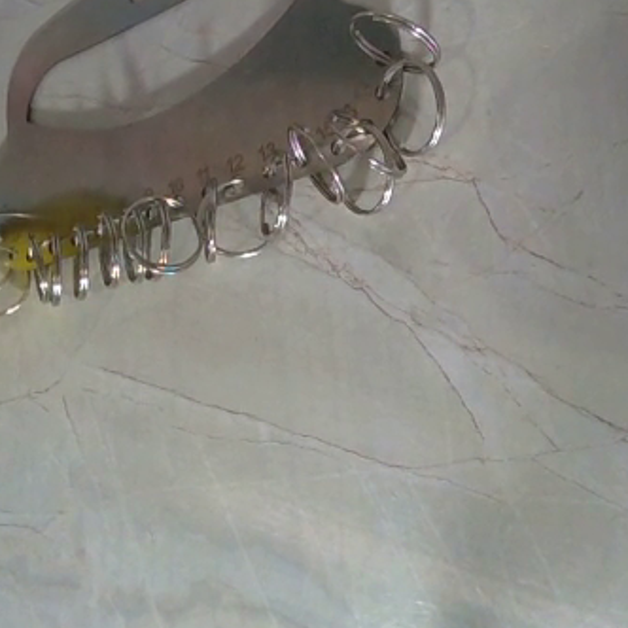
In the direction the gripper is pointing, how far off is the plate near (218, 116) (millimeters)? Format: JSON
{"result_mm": 133}
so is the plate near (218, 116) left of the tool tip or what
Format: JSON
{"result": true}
